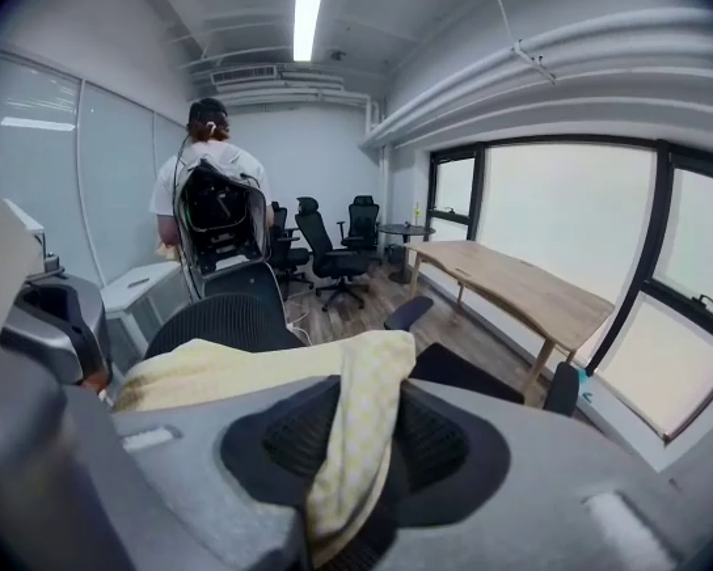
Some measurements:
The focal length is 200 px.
In camera coordinates, the point at (379, 317) has a depth of 210 cm.
A string stretched from the point at (447, 308) to the long wooden table seen at (517, 290) would measure 144 cm.
Looking through the camera, the point at (442, 368) is about 83 cm away.
The z-distance from the camera to the long wooden table seen at (517, 290) is 90 cm.
In camera coordinates, the point at (447, 308) has a depth of 230 cm.
The point at (456, 128) lies at roughly 176 cm from the camera.
Along the camera's viewing axis, the point at (283, 105) is 263 cm out.
The estimated depth of the point at (513, 139) from the camera is 137 cm.
